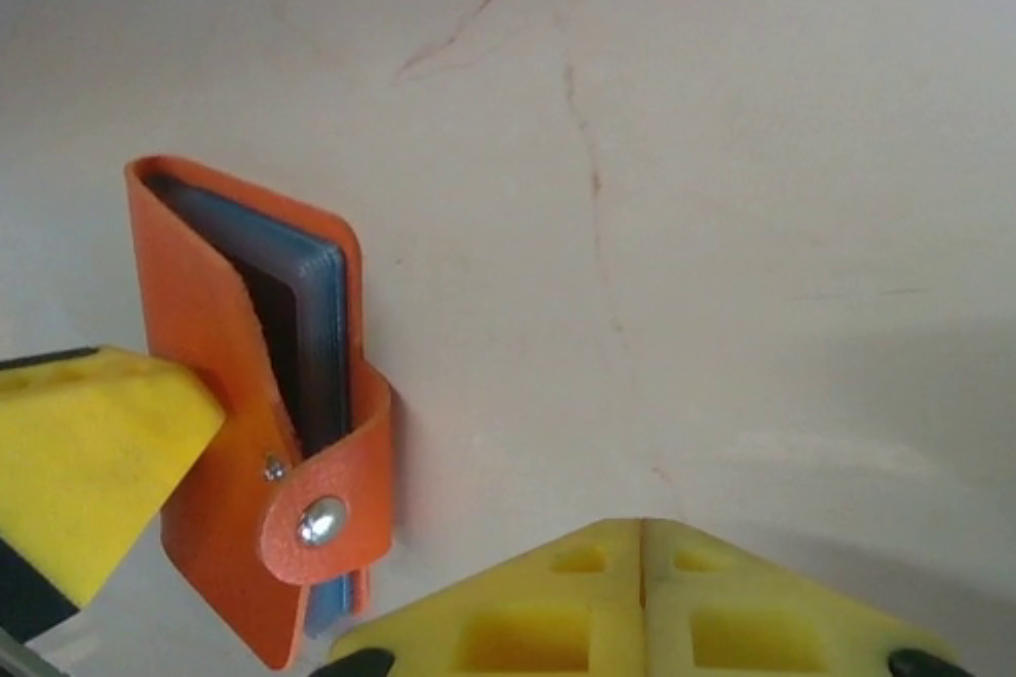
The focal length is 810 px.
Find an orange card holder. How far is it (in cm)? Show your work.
Position in the image: (233, 517)
Opposite edges: (247, 184), (295, 653)
Span in the image = sqrt((295 - 247)^2 + (653 - 184)^2) = 471 px
Physical span: about 10.2 cm
Distance from the camera = focal length * physical span / span in the image = 810 * 10.2 / 471 = 17.5 cm
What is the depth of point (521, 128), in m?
0.130
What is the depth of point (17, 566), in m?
0.175
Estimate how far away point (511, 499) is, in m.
0.153
